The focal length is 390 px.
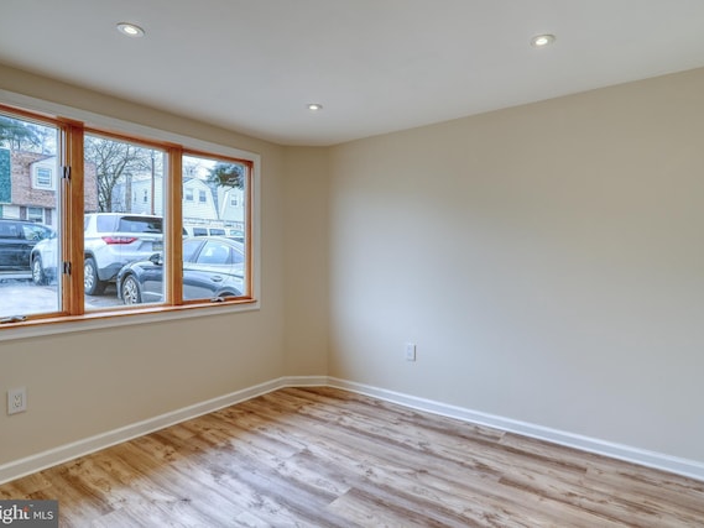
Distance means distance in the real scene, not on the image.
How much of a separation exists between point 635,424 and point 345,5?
2.85 meters

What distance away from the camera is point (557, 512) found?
6.34ft

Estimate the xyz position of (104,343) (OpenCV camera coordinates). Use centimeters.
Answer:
(-163, 53, 267)

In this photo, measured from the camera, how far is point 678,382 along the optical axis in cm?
224

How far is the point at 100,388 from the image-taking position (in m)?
2.65

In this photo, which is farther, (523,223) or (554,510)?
(523,223)

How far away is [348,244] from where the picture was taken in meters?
3.72

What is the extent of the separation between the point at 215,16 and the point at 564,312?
264 cm

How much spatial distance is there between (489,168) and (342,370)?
2.27 metres

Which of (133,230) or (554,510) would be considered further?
(133,230)

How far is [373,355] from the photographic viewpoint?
3.60m

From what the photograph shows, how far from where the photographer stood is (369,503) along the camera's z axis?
2.04m

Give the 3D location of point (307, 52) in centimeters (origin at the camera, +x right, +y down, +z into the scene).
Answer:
(-23, -112, 209)

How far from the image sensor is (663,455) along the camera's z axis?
228 cm

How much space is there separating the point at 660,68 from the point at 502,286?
5.22ft

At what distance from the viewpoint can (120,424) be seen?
2754 mm

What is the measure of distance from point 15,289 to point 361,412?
247cm

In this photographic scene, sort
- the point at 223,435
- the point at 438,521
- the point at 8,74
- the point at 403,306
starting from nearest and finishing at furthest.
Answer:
the point at 438,521, the point at 8,74, the point at 223,435, the point at 403,306

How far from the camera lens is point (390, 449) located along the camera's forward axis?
2.60 metres

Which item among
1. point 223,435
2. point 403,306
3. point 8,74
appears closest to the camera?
point 8,74

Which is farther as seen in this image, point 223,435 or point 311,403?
point 311,403

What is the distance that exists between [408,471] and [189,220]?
2481 millimetres

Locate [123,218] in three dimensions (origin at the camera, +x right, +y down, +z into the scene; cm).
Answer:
(-163, -33, 287)
